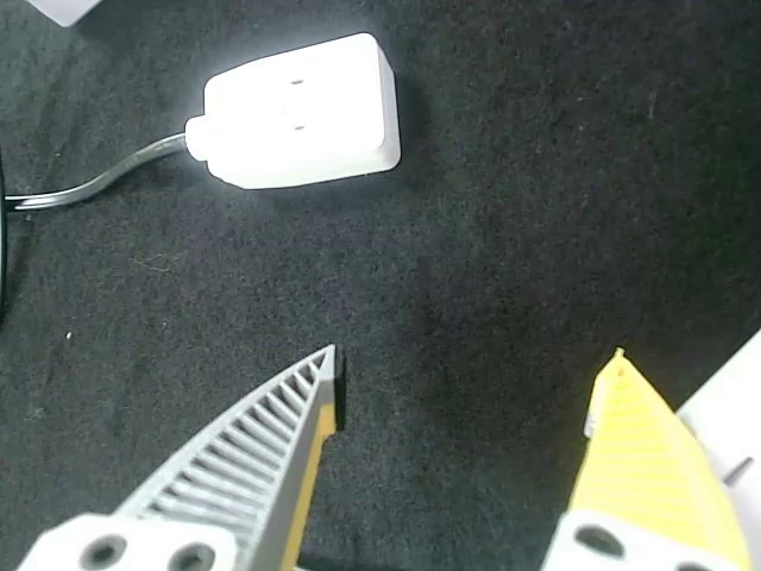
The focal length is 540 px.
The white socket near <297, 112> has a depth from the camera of 4.6 inches.
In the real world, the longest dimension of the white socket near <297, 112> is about 2.0 inches.
